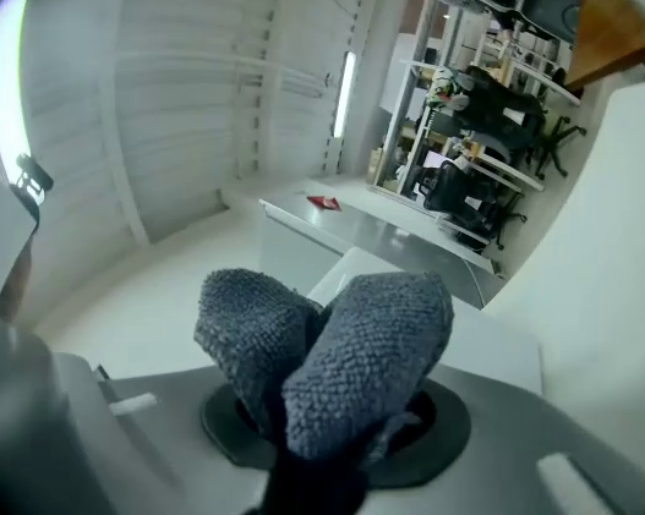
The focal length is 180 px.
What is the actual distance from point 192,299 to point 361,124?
342.5cm

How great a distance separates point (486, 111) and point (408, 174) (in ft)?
5.315

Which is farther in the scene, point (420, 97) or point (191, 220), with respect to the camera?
point (420, 97)

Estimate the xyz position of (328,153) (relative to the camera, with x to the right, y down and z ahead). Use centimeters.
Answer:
(8.0, -186.1, 306.8)

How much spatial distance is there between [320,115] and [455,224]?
245.2 cm

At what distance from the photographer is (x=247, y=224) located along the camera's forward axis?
169.0 centimetres

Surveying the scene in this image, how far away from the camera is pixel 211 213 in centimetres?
188.8

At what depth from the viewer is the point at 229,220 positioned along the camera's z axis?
170.1 centimetres

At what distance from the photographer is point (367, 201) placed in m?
2.426

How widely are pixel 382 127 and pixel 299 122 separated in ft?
6.719

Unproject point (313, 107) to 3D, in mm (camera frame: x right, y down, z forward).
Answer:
(-169, -2139, 2231)

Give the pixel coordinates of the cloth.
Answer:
(344, 344)

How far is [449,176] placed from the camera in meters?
1.390

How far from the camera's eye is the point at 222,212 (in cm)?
182.0

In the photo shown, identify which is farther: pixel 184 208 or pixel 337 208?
pixel 184 208

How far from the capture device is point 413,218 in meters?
2.199

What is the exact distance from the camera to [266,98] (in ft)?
5.180
